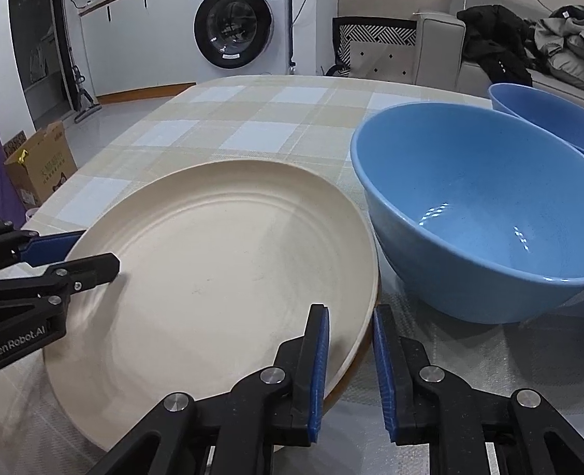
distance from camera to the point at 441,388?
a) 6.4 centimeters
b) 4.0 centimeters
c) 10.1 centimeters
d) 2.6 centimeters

a

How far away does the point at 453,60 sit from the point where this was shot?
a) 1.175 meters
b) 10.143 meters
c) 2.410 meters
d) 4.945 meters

a

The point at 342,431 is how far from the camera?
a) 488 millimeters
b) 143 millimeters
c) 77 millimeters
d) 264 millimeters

b

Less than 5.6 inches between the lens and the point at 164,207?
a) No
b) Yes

a

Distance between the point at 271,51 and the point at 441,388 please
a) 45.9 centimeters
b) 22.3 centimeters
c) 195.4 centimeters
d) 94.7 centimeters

c

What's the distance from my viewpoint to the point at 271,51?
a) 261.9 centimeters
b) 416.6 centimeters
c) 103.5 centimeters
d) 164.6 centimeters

d

